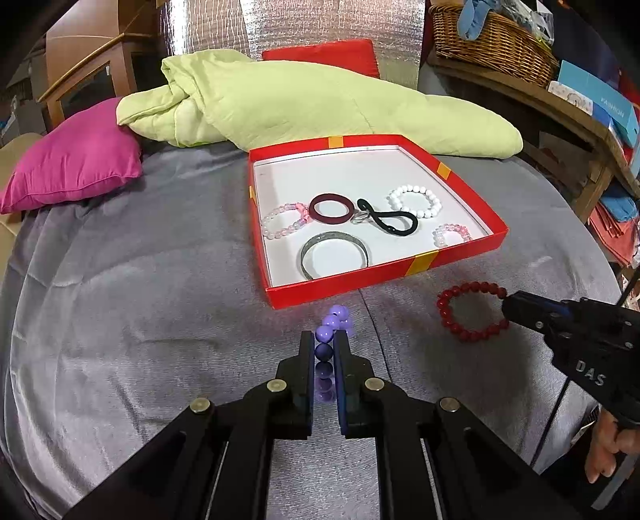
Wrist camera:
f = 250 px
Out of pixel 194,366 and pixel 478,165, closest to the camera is pixel 194,366.
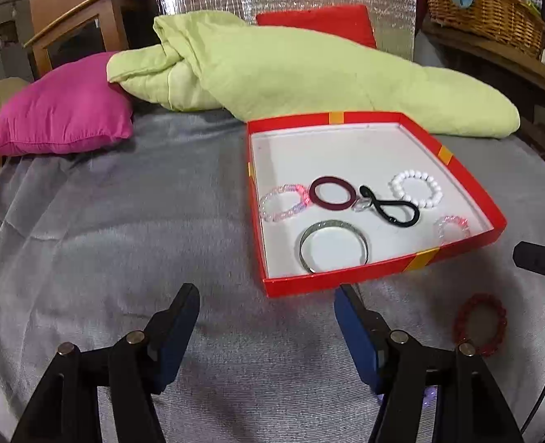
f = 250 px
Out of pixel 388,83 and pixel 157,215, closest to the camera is pixel 157,215.
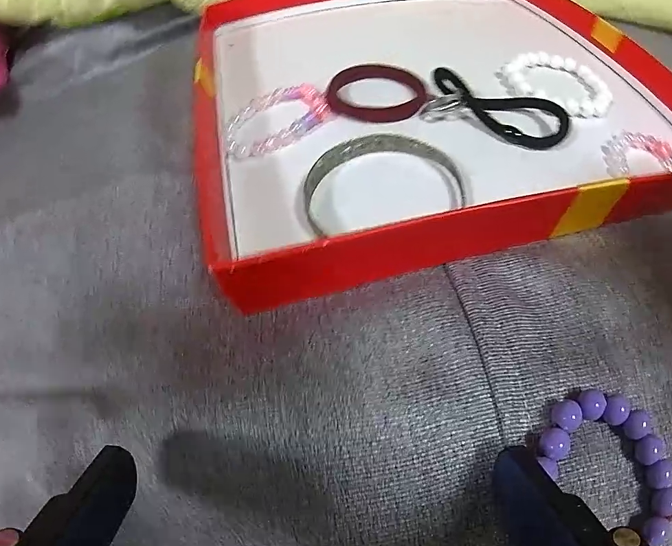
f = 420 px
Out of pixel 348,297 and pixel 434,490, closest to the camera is pixel 434,490.
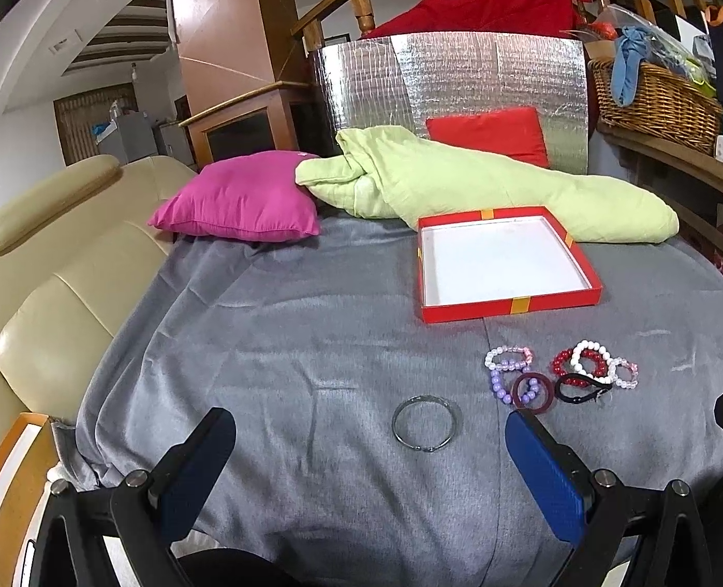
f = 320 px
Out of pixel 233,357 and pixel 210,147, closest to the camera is pixel 233,357.
